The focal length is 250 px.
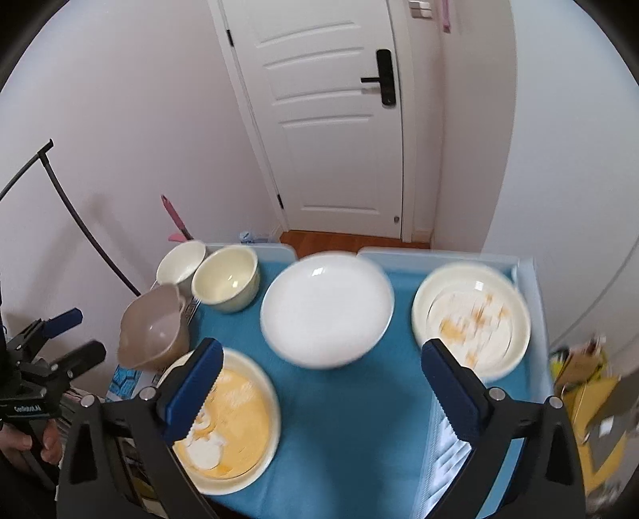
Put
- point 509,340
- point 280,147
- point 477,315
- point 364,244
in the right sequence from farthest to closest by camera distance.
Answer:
point 364,244 > point 280,147 > point 477,315 > point 509,340

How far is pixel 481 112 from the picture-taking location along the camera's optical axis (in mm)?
363

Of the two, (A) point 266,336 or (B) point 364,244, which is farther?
(B) point 364,244

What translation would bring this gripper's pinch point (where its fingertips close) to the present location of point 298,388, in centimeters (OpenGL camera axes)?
(-2.9, -11.4, -15.6)

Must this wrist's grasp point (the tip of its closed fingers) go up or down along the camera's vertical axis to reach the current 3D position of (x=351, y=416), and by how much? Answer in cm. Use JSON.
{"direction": "down", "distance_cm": 13.7}

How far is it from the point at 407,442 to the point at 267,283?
0.319m

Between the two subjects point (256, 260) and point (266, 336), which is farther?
point (256, 260)

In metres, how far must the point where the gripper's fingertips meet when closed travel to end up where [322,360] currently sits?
0.172

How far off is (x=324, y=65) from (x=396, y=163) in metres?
0.610

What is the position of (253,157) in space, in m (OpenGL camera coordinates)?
(-0.377, 0.636, -1.253)

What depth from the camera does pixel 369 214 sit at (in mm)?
1434

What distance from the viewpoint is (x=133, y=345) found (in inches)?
13.10

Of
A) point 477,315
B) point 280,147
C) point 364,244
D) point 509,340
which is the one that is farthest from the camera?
point 364,244

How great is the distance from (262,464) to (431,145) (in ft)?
4.278

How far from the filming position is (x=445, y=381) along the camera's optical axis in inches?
3.04

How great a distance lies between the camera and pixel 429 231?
55.33 inches

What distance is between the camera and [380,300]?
320mm

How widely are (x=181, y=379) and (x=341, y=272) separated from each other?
1.034 feet

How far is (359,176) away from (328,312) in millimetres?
1088

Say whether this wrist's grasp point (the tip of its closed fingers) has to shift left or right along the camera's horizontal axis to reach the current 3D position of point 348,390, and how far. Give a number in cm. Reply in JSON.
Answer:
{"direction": "right", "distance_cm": 3.4}

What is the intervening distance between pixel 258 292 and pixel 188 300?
0.485ft

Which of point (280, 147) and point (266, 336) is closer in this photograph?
point (266, 336)

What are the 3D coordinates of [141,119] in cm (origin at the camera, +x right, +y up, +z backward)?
(-62.1, 52.0, -56.2)

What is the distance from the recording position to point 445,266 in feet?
1.094

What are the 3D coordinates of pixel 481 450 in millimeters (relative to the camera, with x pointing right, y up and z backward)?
(44, -49, -42)

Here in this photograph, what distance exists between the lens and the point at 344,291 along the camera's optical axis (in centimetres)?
36.0

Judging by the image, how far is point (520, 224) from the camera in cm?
37.4
